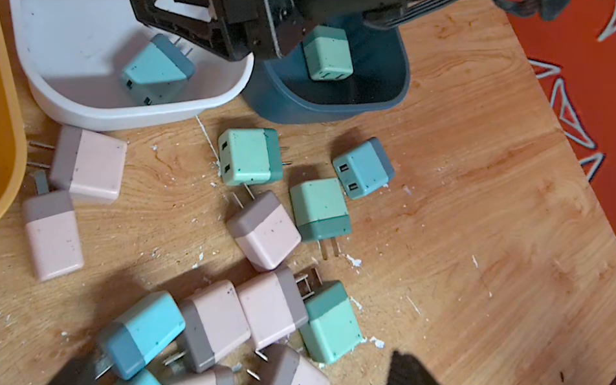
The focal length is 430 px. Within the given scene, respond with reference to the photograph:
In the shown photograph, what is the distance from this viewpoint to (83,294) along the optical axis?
0.276 m

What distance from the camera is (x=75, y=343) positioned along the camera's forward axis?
0.268 meters

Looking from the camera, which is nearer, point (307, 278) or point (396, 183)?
point (307, 278)

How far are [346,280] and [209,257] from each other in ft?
0.428

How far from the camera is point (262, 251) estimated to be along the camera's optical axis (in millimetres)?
333

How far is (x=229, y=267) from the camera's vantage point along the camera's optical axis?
0.341 metres

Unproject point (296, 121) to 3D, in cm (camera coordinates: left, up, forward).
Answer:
(1.3, 6.0, 38.4)

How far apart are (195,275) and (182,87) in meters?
0.133

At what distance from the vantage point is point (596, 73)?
70.0 cm

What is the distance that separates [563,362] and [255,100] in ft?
1.426

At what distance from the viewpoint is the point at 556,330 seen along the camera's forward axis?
555 mm

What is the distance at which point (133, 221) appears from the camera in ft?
0.996

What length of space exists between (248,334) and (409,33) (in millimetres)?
391

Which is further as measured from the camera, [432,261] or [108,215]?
[432,261]

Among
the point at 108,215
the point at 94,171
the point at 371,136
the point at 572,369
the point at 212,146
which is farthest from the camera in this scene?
the point at 572,369

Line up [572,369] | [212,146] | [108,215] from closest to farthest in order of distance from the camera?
[108,215] < [212,146] < [572,369]

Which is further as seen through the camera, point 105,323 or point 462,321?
point 462,321

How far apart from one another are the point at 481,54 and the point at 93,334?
0.572 meters

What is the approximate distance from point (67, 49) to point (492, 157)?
1.611ft

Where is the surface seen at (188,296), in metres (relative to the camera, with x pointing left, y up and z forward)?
(0.084, -0.066, 0.301)

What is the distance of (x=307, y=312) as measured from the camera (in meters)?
0.340

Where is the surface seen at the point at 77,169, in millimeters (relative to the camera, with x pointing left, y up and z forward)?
(149, 13, 262)

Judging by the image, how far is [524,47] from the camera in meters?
0.752
